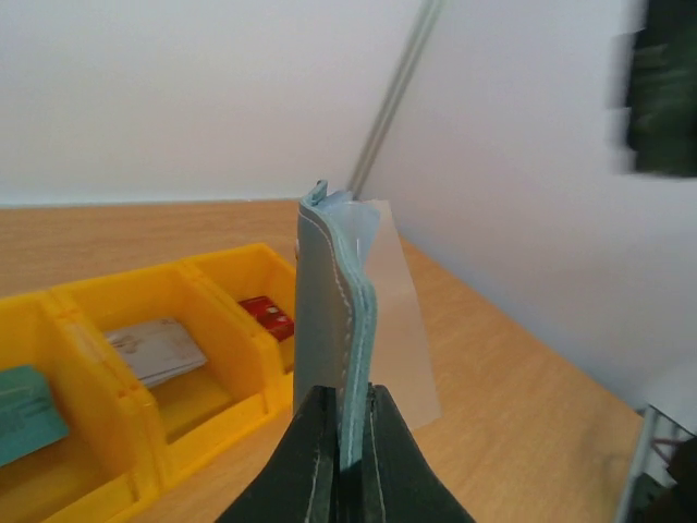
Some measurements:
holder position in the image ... [332, 295]
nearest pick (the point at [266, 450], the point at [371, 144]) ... point at [266, 450]
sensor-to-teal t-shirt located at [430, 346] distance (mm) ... teal t-shirt not visible
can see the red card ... yes
